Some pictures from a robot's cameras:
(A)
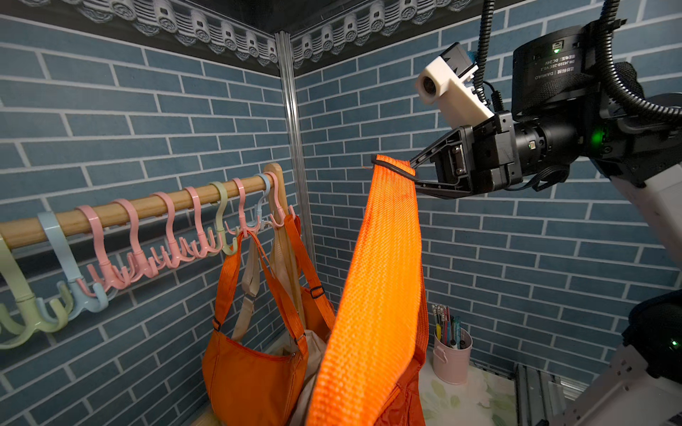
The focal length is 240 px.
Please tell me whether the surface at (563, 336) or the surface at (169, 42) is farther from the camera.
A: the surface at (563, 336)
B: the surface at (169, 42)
A
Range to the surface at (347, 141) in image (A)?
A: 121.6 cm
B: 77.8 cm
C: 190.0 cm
B
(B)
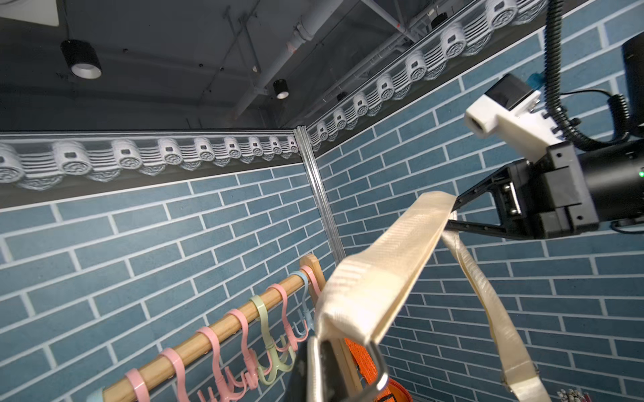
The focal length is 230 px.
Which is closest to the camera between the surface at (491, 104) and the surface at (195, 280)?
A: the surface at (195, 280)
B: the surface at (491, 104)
B
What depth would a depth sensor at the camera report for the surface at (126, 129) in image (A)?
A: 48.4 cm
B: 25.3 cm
A
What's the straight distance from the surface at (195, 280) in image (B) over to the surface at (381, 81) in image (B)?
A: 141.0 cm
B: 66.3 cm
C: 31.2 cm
B
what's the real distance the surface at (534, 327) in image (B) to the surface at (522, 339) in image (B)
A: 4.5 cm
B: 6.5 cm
A
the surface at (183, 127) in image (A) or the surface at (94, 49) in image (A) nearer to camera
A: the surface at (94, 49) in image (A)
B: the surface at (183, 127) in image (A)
A
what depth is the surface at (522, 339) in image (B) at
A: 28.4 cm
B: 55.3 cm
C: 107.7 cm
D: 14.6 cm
B
